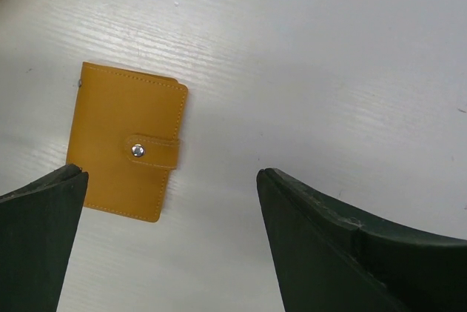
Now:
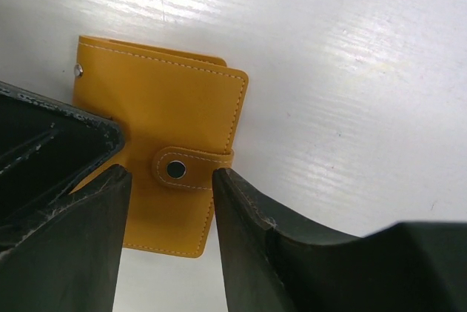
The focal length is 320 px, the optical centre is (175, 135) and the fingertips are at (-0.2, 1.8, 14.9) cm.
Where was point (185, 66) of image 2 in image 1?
[149, 81]
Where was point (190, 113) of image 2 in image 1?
[150, 112]
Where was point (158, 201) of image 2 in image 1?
[124, 174]
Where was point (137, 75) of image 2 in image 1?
[117, 87]
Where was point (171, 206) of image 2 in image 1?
[133, 178]
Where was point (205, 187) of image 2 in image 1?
[158, 165]
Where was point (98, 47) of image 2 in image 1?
[94, 69]
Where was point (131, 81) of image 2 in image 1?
[113, 90]
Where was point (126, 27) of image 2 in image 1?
[114, 58]
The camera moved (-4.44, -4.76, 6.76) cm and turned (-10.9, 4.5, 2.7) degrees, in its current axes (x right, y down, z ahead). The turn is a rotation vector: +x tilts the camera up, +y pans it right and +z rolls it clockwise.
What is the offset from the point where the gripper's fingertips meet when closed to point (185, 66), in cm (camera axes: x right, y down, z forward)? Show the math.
In image 1: (149, 81)
Lens distortion: small
With the camera's turn undone = (149, 81) rotated by (10.9, -4.5, -2.7) degrees = (117, 17)
Disparity in x = 117 − 185 = -68 px
Pixels from centre = 117 − 175 = -58 px
Depth = (focal length × move right − pixels from centre × move ahead) ÷ disparity = (320 × (-4.44) − (-58) × 6.76) ÷ (-68) = (-1420.8 − (-392.08)) ÷ (-68) = -1028.72 ÷ (-68) = 15.1 cm
Right of the camera = (x − centre x) × depth ÷ focal length = (185 − 175) × 15.1 ÷ 320 = 0.5 cm
Down from the camera = (y − centre y) × depth ÷ focal length = (66 − 135) × 15.1 ÷ 320 = -3.3 cm
Offset = (right, down, depth) − fingertips = (0.5, -3.3, 15.1) − (-0.2, 1.8, 14.9) = (0.7, -5.1, 0.2) cm
Between the fingers? no
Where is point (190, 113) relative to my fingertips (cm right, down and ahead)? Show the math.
In image 1: (150, 112)
Lens distortion: small
With the camera's turn undone = (150, 112) rotated by (10.9, -4.5, -2.7) degrees = (121, 51)
Disparity in x = 121 − 190 = -69 px
Pixels from centre = 121 − 175 = -54 px
Depth = (focal length × move right − pixels from centre × move ahead) ÷ disparity = (320 × (-4.44) − (-54) × 6.76) ÷ (-69) = (-1420.8 − (-365.04)) ÷ (-69) = -1055.76 ÷ (-69) = 15.3 cm
Right of the camera = (x − centre x) × depth ÷ focal length = (190 − 175) × 15.3 ÷ 320 = 0.7 cm
Down from the camera = (y − centre y) × depth ÷ focal length = (113 − 135) × 15.3 ÷ 320 = -1.1 cm
Offset = (right, down, depth) − fingertips = (0.7, -1.1, 15.3) − (-0.2, 1.8, 14.9) = (0.9, -2.9, 0.4) cm
Between the fingers? no
